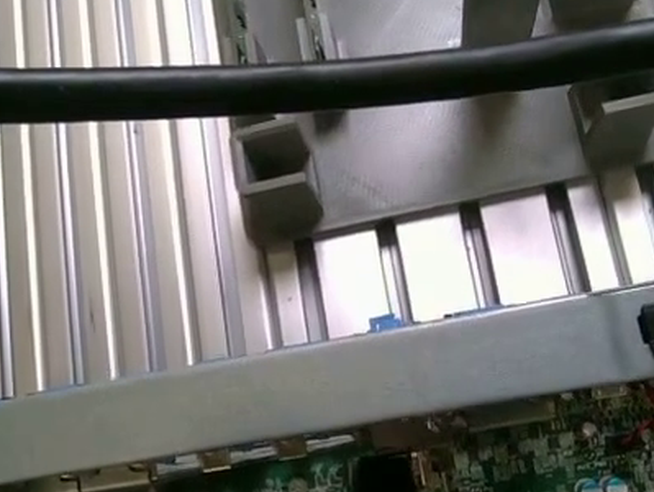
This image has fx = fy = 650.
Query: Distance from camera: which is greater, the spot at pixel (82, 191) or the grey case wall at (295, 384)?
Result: spot at pixel (82, 191)
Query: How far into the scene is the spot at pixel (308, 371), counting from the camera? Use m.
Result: 0.119
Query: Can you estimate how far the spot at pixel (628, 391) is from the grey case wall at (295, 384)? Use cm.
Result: 17.1
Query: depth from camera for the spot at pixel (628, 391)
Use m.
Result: 0.238
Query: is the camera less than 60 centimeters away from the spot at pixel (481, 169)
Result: yep
